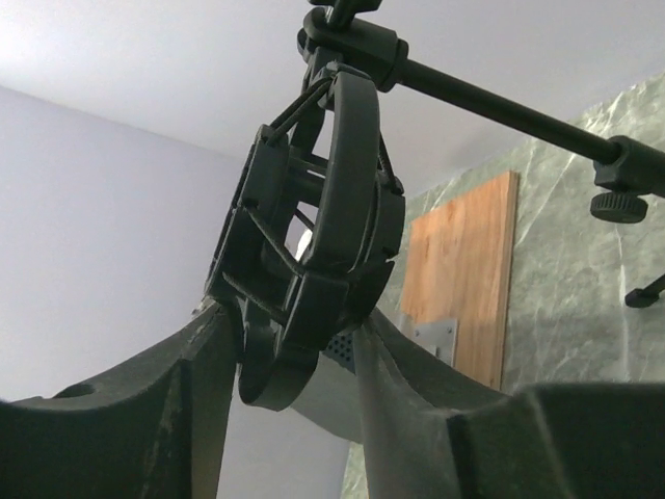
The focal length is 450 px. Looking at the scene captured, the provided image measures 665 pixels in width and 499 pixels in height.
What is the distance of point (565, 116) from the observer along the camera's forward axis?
1.547ft

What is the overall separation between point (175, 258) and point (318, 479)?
1.449 feet

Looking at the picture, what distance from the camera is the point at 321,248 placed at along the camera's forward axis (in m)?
0.111

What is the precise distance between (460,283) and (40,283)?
61.6cm

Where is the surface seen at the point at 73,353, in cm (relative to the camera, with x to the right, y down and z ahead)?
(-39.7, 16.0, 67.0)

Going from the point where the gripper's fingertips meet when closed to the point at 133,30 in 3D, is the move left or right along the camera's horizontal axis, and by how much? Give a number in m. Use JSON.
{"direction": "left", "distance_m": 0.217}

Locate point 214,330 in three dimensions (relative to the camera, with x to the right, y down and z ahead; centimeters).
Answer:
(-2.8, 1.9, 10.7)

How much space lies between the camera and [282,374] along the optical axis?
0.122m

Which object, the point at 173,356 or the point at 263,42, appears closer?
the point at 173,356

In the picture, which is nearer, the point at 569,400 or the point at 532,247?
the point at 569,400

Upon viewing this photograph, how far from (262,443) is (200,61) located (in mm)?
585

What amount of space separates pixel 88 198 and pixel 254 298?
693mm

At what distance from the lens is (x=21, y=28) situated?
1.782 ft

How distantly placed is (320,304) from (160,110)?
0.664 metres

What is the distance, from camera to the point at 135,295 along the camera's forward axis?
70.9 cm

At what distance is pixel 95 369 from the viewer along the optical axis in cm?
67.6

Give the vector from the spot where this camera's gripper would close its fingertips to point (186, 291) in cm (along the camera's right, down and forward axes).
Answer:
(-23.0, 5.2, 58.6)

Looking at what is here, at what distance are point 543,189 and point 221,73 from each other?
39.8 centimetres

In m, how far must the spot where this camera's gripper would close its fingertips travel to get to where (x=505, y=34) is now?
0.357

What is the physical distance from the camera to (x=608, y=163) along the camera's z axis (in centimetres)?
20.8

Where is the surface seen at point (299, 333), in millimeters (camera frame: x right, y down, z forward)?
(-9, 22, 116)

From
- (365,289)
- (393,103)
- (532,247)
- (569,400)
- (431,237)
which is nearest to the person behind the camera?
(569,400)

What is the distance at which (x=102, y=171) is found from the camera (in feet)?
2.373

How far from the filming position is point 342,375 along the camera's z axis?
12.92 inches

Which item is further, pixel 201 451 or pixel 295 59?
pixel 295 59

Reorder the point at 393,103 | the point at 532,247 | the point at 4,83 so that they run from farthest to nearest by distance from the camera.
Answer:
the point at 4,83 → the point at 393,103 → the point at 532,247

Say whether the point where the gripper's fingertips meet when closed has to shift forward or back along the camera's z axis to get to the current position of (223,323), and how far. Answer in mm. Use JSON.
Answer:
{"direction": "back", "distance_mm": 34}
